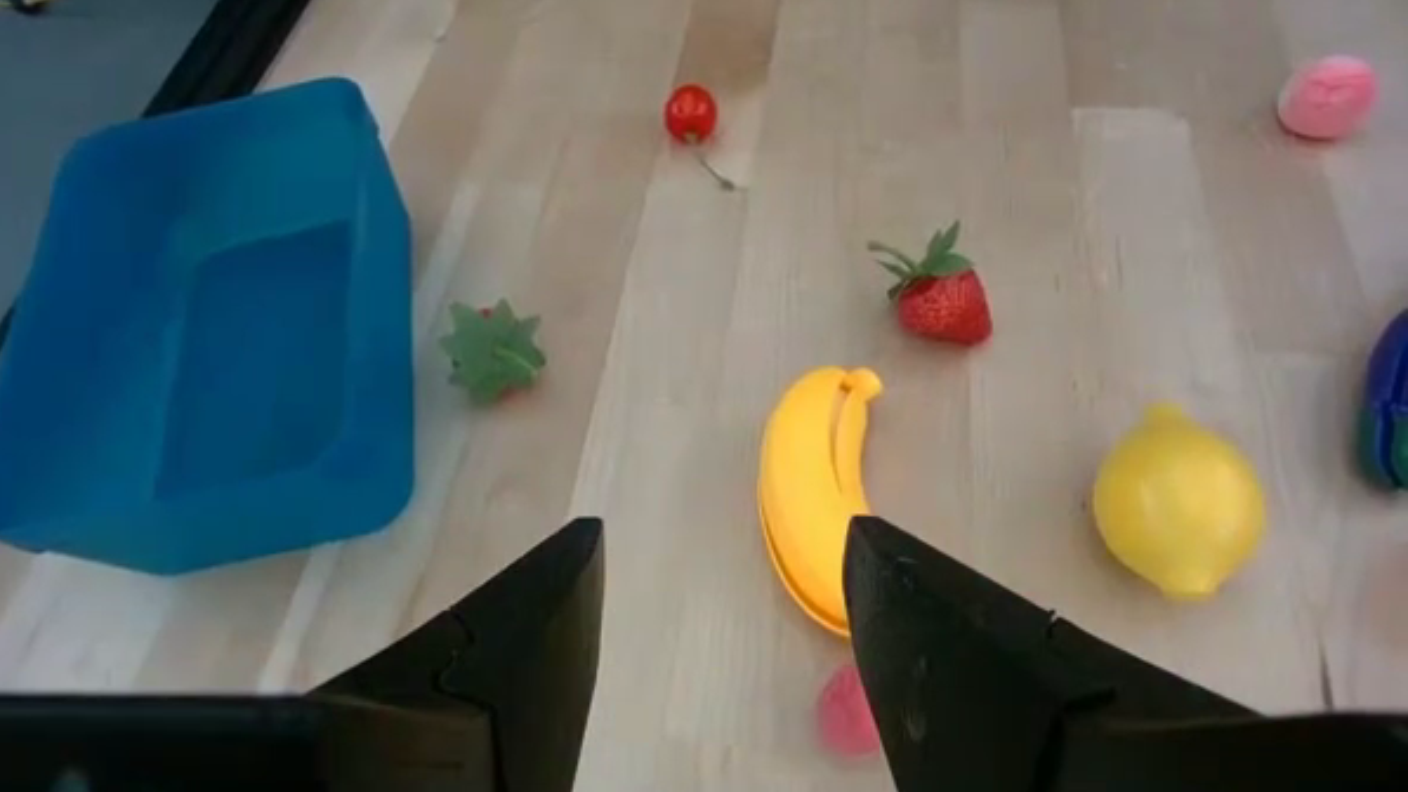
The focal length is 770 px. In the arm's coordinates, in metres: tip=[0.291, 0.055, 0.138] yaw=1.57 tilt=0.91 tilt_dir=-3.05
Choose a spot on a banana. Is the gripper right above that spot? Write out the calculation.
Banana: at (812, 498)
Spot straight below the gripper: (753, 733)
Error right in the image ≈ 0.023 m
Error up in the image ≈ 0.062 m
Image right, in the arm's axes = (cos(yaw), sin(yaw)) = (cos(1.57), sin(1.57)) = (0.001, 1.000)
Image up, in the arm's axes = (-sin(yaw), cos(yaw)) = (-1.000, 0.001)
Move = error right · image right + error up · image up = 0.023 · (0.001, 1.000) + 0.062 · (-1.000, 0.001) = (-0.062, 0.023) m
New position = tip + move = (0.291, 0.055) + (-0.062, 0.023) = (0.229, 0.078) m
Length of the move = √((-0.062)² + 0.023²) = 0.066 m
Lined up (within 0.02 m)? 0.066 ≥ 0.02, so no
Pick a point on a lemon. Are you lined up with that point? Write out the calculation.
Lemon: at (1180, 503)
Spot straight below the gripper: (753, 733)
Error right in the image ≈ 0.125 m
Error up in the image ≈ 0.051 m
Image right, in the arm's axes = (cos(yaw), sin(yaw)) = (cos(1.57), sin(1.57)) = (0.001, 1.000)
Image up, in the arm's axes = (-sin(yaw), cos(yaw)) = (-1.000, 0.001)
Move = error right · image right + error up · image up = 0.125 · (0.001, 1.000) + 0.051 · (-1.000, 0.001) = (-0.051, 0.125) m
New position = tip + move = (0.291, 0.055) + (-0.051, 0.125) = (0.240, 0.180) m
Length of the move = √((-0.051)² + 0.125²) = 0.135 m
Lined up (within 0.02 m)? 0.135 ≥ 0.02, so no
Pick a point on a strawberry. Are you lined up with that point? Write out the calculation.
Strawberry: at (939, 295)
Spot straight below the gripper: (753, 733)
Error right in the image ≈ 0.077 m
Error up in the image ≈ 0.142 m
Image right, in the arm's axes = (cos(yaw), sin(yaw)) = (cos(1.57), sin(1.57)) = (0.001, 1.000)
Image up, in the arm's axes = (-sin(yaw), cos(yaw)) = (-1.000, 0.001)
Move = error right · image right + error up · image up = 0.077 · (0.001, 1.000) + 0.142 · (-1.000, 0.001) = (-0.142, 0.077) m
New position = tip + move = (0.291, 0.055) + (-0.142, 0.077) = (0.149, 0.132) m
Length of the move = √((-0.142)² + 0.077²) = 0.162 m
Lined up (within 0.02 m)? 0.162 ≥ 0.02, so no
